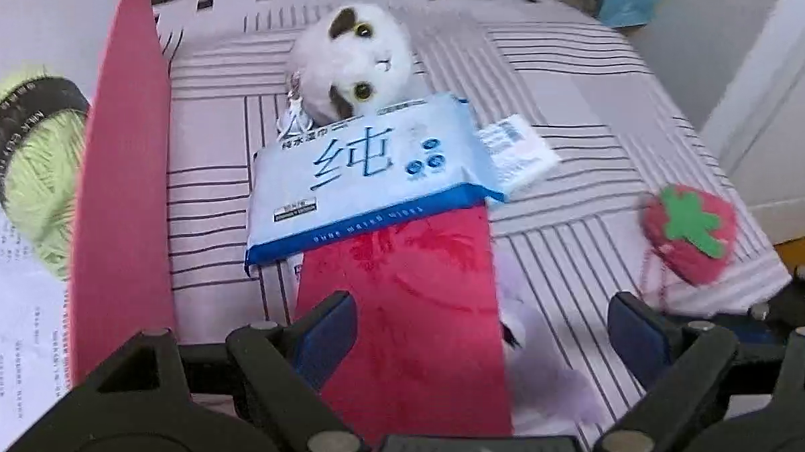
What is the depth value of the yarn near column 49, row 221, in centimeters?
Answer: 15.7
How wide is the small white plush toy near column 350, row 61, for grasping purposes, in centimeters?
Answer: 6.5
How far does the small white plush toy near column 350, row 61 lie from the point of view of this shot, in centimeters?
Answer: 25.1
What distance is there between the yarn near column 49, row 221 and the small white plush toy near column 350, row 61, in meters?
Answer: 0.172
